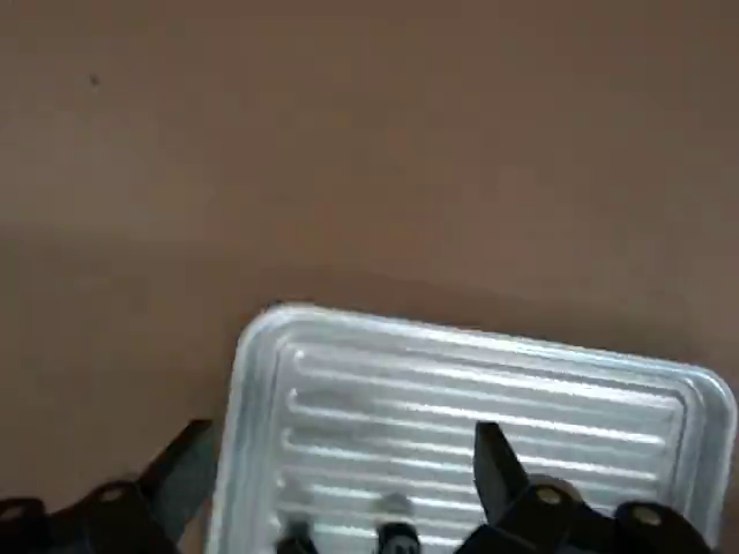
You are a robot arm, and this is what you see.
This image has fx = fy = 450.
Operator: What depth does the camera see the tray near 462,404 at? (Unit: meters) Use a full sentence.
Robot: From the lens, the tray near 462,404 is about 0.234 m away.
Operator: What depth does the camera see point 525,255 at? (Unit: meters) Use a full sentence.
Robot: From the lens, point 525,255 is about 0.236 m away.
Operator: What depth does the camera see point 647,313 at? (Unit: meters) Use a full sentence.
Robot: From the lens, point 647,313 is about 0.241 m away.
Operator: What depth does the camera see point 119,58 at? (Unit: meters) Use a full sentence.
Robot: From the lens, point 119,58 is about 0.221 m away.
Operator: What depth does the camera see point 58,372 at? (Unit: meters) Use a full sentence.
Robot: From the lens, point 58,372 is about 0.223 m away.
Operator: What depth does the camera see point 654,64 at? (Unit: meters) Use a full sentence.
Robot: From the lens, point 654,64 is about 0.238 m away.
